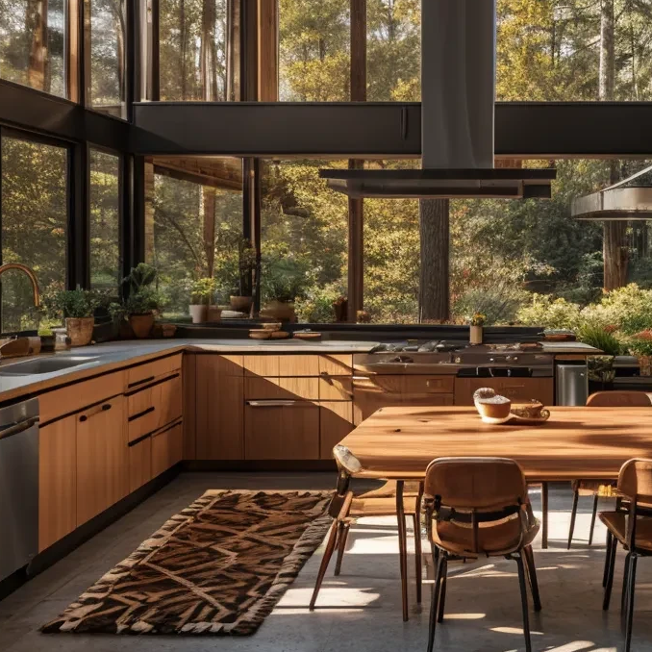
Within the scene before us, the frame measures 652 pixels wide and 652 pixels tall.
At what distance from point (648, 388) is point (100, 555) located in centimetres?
422

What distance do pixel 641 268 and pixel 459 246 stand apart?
3120 mm

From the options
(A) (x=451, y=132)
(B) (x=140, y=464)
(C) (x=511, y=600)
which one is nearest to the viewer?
(C) (x=511, y=600)

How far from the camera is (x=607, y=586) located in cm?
424

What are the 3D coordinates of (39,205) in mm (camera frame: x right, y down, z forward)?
(-1815, -772, 6047)

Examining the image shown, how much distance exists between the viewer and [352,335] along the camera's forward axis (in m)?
7.84

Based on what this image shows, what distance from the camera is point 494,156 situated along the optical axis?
7.45 m

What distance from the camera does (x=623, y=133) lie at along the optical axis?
7182 mm

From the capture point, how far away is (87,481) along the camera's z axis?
5.19 meters

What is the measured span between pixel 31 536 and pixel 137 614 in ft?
2.37

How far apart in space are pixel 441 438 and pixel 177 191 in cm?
449

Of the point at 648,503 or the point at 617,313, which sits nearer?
the point at 648,503

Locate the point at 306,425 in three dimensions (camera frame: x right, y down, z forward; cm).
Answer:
(-14, 74, 709)

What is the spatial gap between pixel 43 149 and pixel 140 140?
124 centimetres

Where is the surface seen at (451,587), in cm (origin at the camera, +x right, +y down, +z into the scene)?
(60, 124, 455)

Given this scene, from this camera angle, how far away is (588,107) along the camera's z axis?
23.7 ft

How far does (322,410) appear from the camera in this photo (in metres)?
7.07

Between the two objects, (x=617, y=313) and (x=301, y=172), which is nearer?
(x=301, y=172)

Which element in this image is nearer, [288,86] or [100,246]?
[100,246]

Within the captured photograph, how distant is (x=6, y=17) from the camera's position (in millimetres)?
5378

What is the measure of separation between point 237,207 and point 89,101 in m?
2.32

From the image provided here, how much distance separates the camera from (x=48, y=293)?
628 cm

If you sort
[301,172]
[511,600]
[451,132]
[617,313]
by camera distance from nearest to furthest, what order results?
[511,600], [451,132], [301,172], [617,313]
